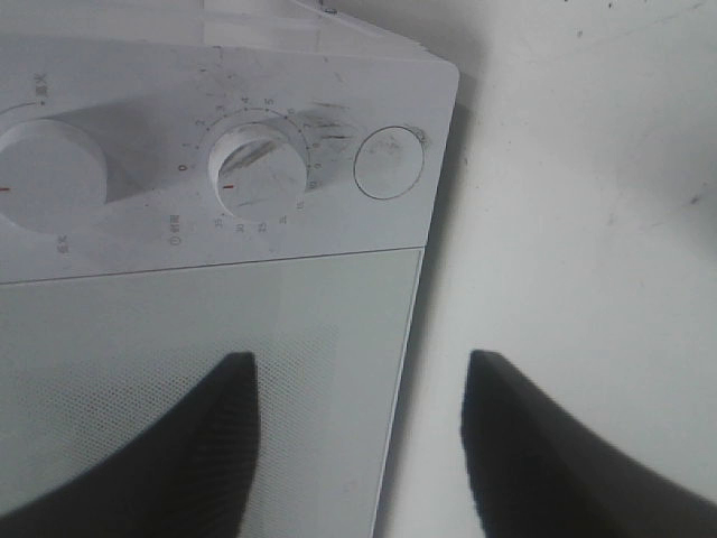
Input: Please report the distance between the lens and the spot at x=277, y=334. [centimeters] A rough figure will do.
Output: From where the picture was taken, the spot at x=277, y=334 is about 28 centimeters away.
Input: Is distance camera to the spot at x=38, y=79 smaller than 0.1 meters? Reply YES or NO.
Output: NO
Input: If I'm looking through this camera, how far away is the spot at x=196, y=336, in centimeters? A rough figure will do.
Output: From the viewpoint of this photo, the spot at x=196, y=336 is 26 centimeters away.
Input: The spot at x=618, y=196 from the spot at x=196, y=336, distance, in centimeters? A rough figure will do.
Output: The distance from the spot at x=618, y=196 to the spot at x=196, y=336 is 19 centimeters.
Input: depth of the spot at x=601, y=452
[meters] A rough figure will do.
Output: Relative to the camera, the spot at x=601, y=452 sits at a depth of 0.08 meters.
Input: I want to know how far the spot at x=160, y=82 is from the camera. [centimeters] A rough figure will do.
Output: The estimated depth of the spot at x=160, y=82 from the camera is 21 centimeters.
